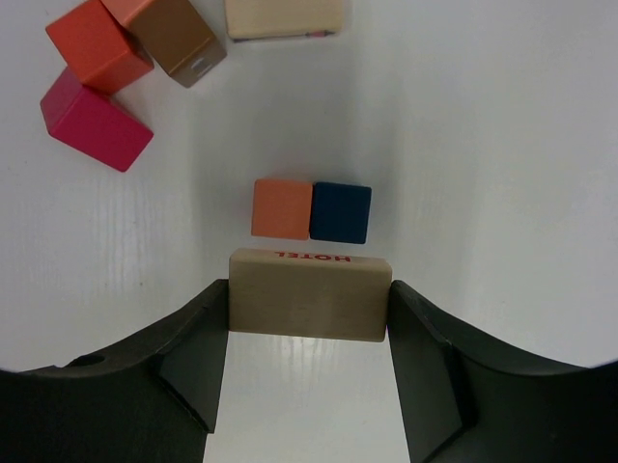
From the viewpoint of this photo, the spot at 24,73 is 8.0 in away.
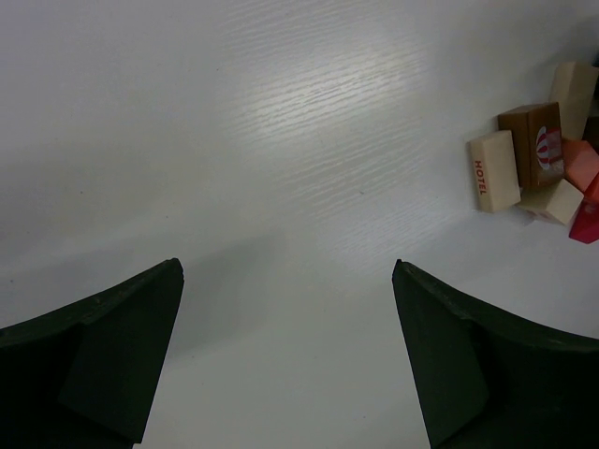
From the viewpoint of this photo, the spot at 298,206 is 10.0 in away.
